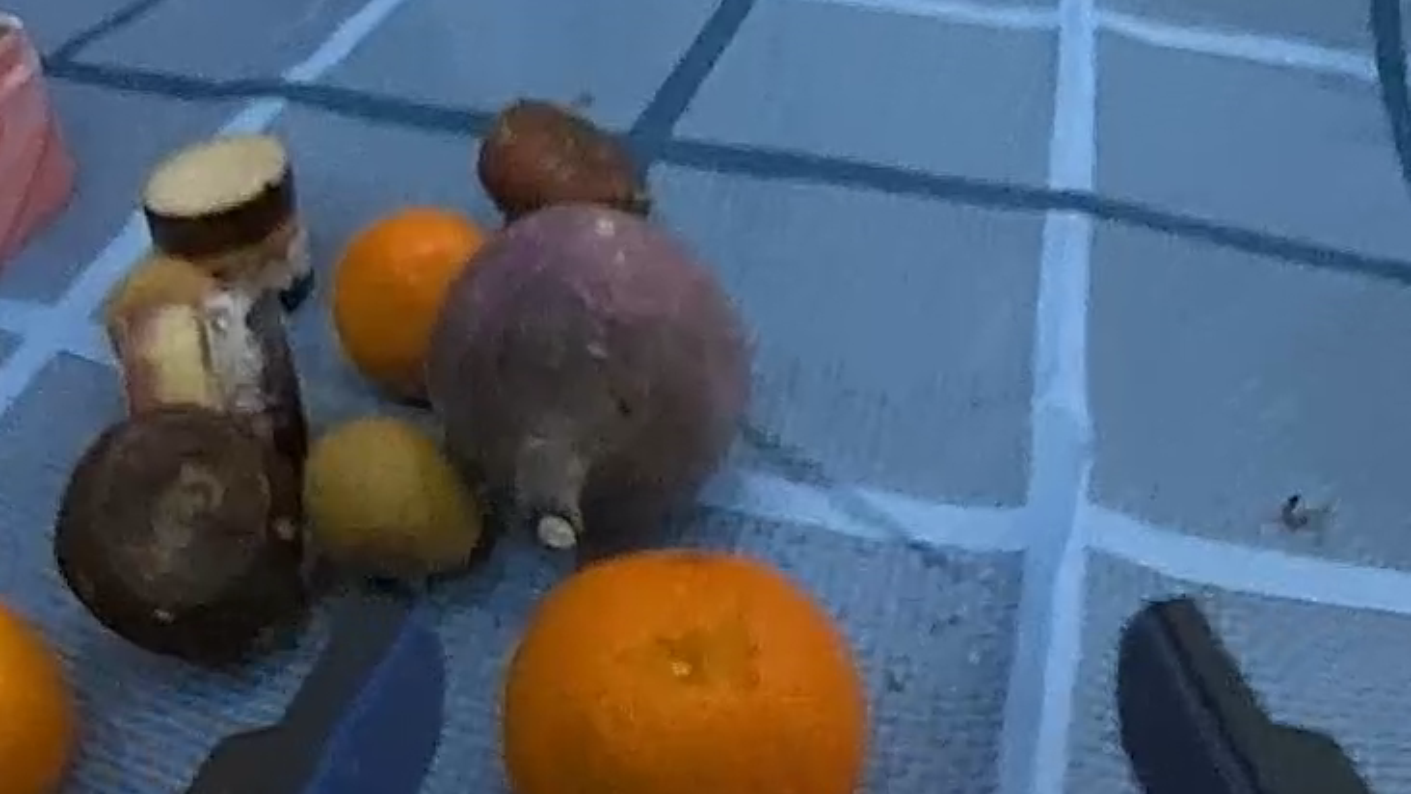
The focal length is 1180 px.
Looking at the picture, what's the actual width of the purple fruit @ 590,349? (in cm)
4.8
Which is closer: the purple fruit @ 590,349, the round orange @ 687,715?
round orange
